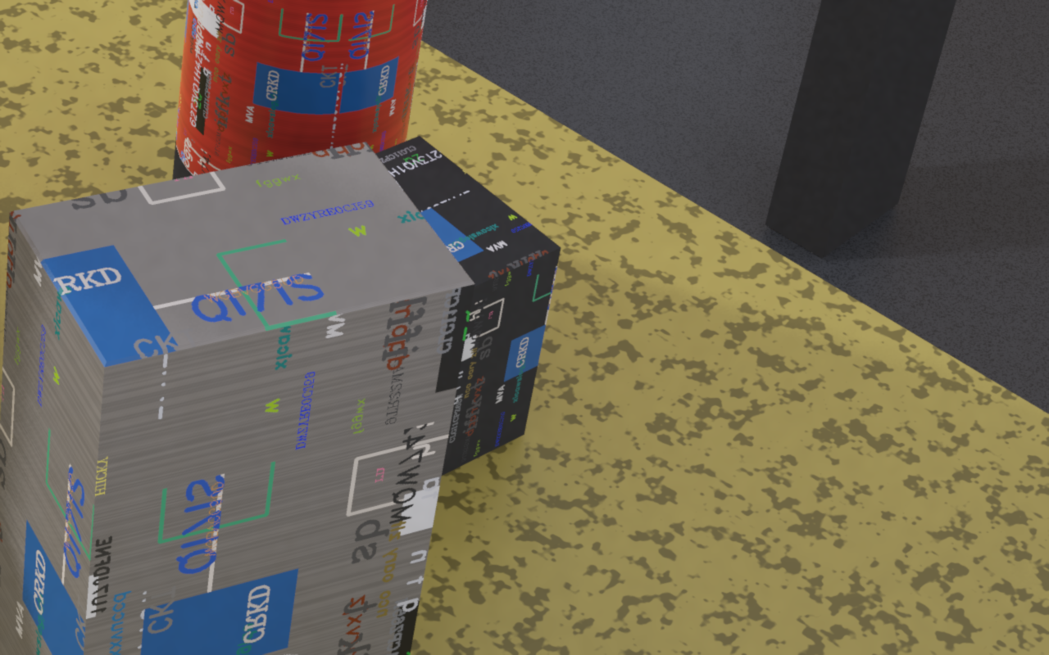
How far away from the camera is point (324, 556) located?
0.75 m

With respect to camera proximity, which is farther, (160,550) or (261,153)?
(261,153)

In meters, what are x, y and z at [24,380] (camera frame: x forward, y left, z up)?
(0.726, 0.124, -0.013)

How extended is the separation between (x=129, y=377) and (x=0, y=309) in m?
0.29

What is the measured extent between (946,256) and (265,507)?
194.3 centimetres

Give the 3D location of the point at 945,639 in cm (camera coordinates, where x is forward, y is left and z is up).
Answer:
(89.7, -12.9, -9.6)

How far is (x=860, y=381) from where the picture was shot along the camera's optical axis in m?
0.99

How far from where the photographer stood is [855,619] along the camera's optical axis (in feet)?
2.94

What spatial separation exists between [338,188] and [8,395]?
9.9cm

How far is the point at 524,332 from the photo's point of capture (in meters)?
0.91

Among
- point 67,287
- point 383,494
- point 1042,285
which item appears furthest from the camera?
point 1042,285

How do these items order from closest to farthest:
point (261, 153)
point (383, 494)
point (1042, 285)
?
point (383, 494)
point (261, 153)
point (1042, 285)

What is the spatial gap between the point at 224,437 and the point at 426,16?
211.2 cm

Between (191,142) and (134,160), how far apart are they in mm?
79

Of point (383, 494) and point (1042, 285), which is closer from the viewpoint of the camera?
point (383, 494)

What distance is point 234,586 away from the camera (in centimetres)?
74.2

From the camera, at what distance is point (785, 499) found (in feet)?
3.07

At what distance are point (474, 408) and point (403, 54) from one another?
0.12 meters

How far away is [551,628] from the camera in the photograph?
0.88 m

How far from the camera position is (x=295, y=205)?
726mm

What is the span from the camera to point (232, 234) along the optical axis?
28.09 inches

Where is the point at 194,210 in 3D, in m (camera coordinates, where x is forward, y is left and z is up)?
(0.719, 0.081, 0.029)
